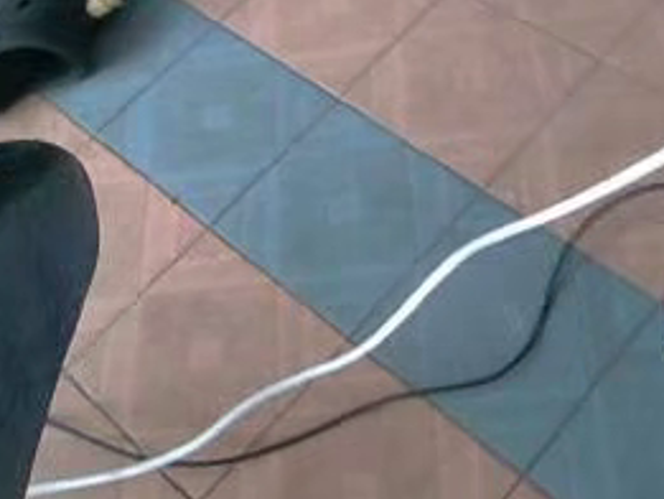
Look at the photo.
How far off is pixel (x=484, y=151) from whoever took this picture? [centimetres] 97.6 cm.
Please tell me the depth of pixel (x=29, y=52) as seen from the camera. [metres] 1.117 m.
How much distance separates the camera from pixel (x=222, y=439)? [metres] 0.914 m.
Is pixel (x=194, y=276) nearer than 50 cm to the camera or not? No.
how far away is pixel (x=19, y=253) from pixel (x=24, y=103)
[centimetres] 109.6 cm.
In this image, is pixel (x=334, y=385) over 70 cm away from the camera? Yes.
